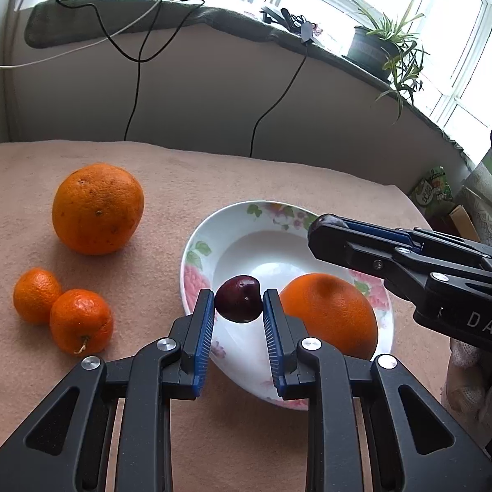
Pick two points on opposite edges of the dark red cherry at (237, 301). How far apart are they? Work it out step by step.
Real size ~ 2.3 cm
Opposite edges: (234, 276), (241, 323)
Size in the image = sqrt((241 - 234)**2 + (323 - 276)**2) = 48 px
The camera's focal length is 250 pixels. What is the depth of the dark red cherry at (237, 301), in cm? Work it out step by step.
Distance from the camera = focal length * real size / size in the image = 250 * 2.3 / 48 = 12.0 cm
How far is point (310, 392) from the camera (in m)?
0.07
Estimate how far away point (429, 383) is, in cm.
16.7
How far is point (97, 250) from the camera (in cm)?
15.6
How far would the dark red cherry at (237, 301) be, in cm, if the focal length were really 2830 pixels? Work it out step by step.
Distance from the camera = focal length * real size / size in the image = 2830 * 2.3 / 48 = 135.6 cm
